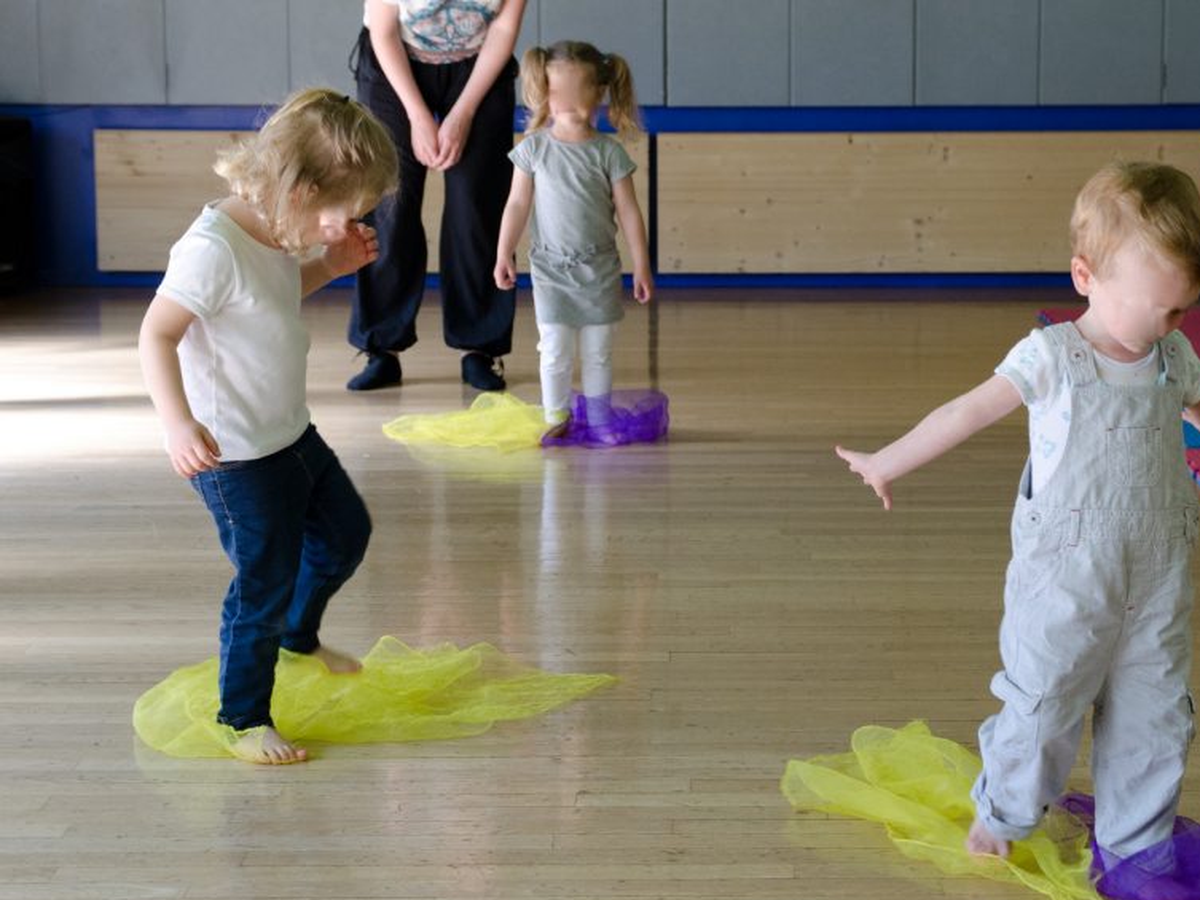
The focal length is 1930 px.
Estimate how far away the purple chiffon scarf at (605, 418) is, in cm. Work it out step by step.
Endpoints: (543, 439), (669, 430)
Physical size ≈ 33.7 cm
Size in the image = sqrt((669 - 543)^2 + (439 - 430)^2) = 126 px
Distance from the camera = focal length * physical size / size in the image = 1930 * 33.7 / 126 = 516.2 cm
